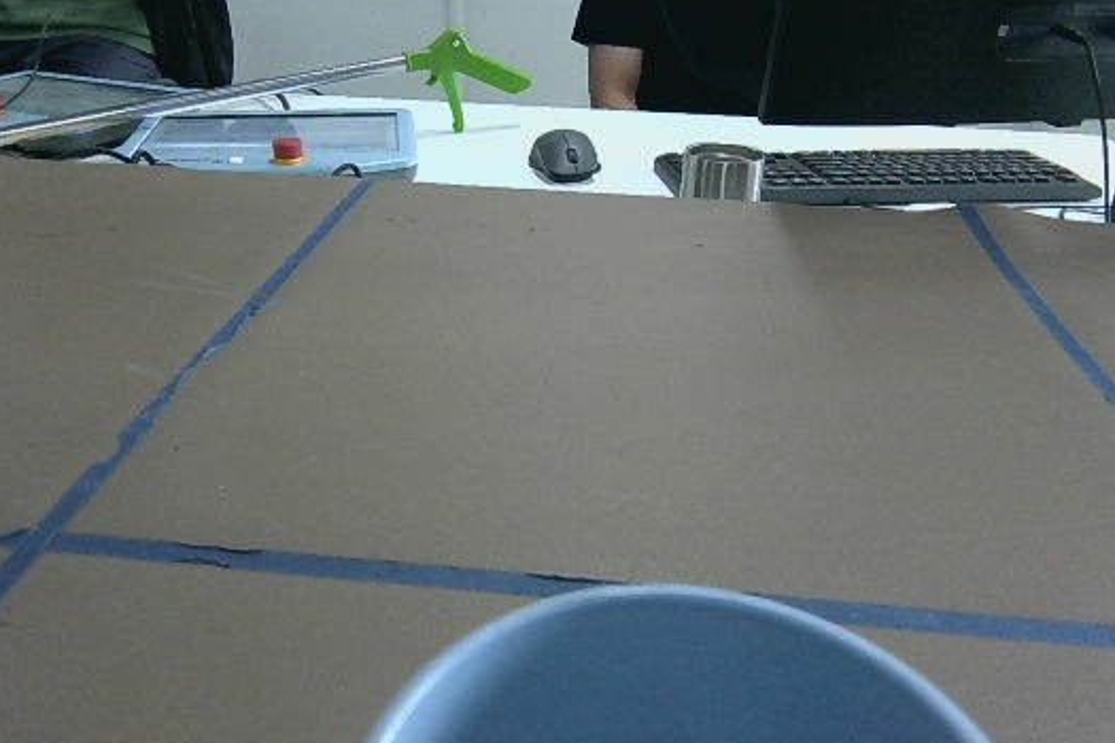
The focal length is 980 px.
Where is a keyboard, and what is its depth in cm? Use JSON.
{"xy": [814, 177], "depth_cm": 99.7}
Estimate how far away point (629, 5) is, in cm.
162.6
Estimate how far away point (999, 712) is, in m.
0.26
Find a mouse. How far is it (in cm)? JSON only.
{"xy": [563, 156], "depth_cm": 103.5}
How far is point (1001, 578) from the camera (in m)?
0.32
